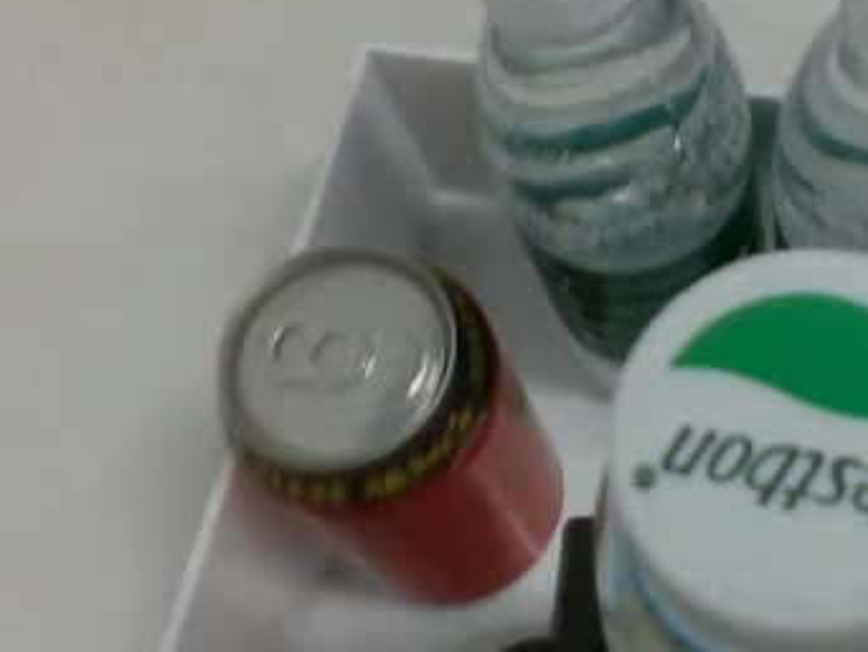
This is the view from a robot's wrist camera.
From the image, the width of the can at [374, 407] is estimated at 5.9 cm.
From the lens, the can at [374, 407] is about 33.0 cm away.
